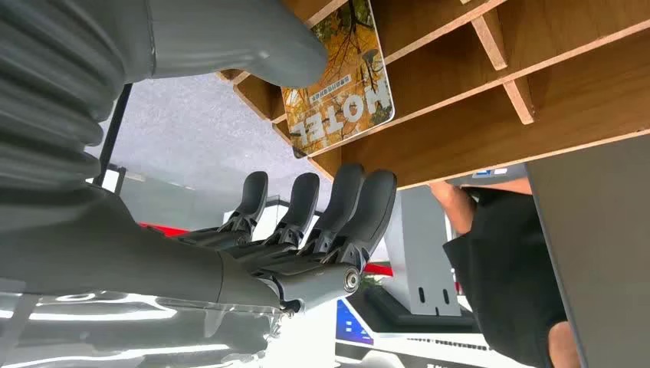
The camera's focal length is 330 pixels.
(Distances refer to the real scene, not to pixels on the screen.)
Q: Could you work out the distance between pixel 510,271 and pixel 514,264?
A: approx. 1.7 cm
